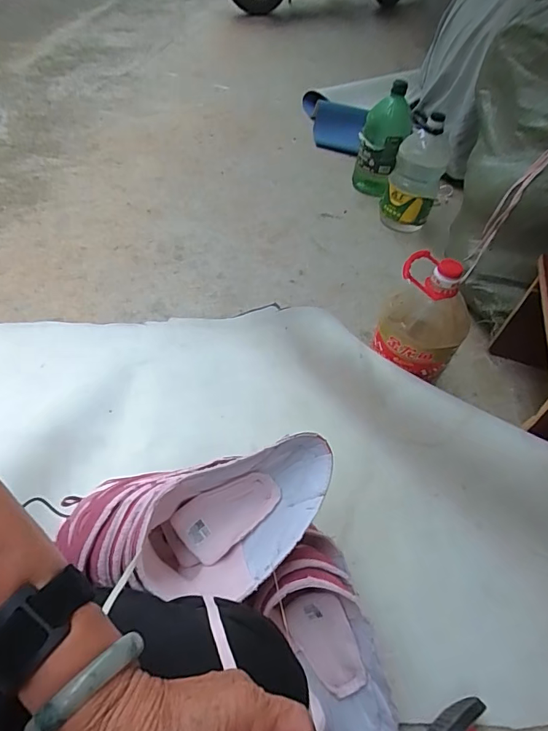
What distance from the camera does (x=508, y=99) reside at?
1080 mm

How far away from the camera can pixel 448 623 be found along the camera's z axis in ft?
2.342

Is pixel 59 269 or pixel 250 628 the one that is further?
pixel 59 269

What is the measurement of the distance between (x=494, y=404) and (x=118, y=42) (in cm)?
253.4

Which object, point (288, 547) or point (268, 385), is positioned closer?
point (288, 547)

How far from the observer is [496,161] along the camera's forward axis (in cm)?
105.4

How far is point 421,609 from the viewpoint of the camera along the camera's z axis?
726mm

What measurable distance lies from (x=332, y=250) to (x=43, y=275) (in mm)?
811

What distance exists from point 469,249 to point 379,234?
325 millimetres

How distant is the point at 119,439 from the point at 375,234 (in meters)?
0.972

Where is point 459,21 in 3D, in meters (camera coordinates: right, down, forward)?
(0.698, -1.295, 1.628)

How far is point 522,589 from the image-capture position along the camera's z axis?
2.419 feet

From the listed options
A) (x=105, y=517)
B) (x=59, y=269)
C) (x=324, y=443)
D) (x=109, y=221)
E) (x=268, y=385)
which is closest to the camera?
(x=105, y=517)

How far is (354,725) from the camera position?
54.7 centimetres

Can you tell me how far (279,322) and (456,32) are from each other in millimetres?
1521

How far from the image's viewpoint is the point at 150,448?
2.774ft

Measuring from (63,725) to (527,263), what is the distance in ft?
3.832

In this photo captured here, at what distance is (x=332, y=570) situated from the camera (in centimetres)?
56.0

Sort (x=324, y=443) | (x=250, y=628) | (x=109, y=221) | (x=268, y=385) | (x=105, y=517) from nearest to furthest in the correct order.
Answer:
1. (x=250, y=628)
2. (x=105, y=517)
3. (x=324, y=443)
4. (x=268, y=385)
5. (x=109, y=221)

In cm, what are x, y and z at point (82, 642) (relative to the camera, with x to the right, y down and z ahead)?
(-10.2, 14.9, 23.1)

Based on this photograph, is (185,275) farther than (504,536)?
Yes

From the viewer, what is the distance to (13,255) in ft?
3.891

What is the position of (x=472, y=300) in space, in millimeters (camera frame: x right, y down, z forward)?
(506, -167, 1100)
